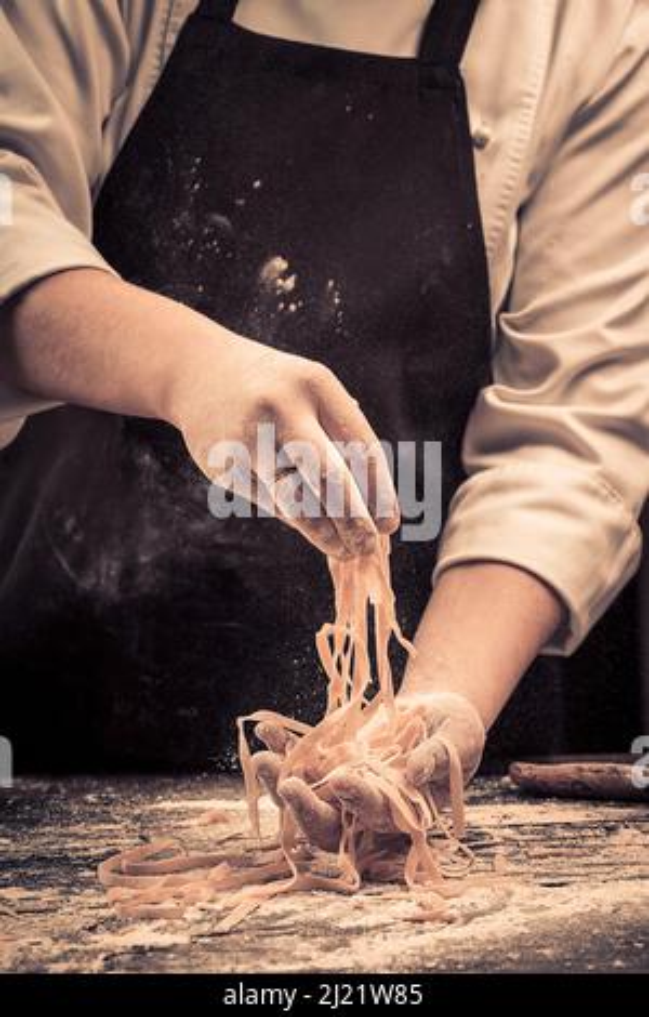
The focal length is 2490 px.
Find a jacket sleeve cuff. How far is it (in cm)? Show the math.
Pixel: (548, 537)
Edges: (457, 492), (628, 578)
Size in pixels = √((628 − 457)² + (578 − 492)²) = 191 px
Physical size ≈ 12.5 cm
Distance from the camera = focal length × physical size ÷ size in pixels = 2490 × 12.5 ÷ 191 = 163.0 cm
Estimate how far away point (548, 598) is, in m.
1.605
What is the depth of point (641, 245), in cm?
166.7
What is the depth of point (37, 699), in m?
1.695
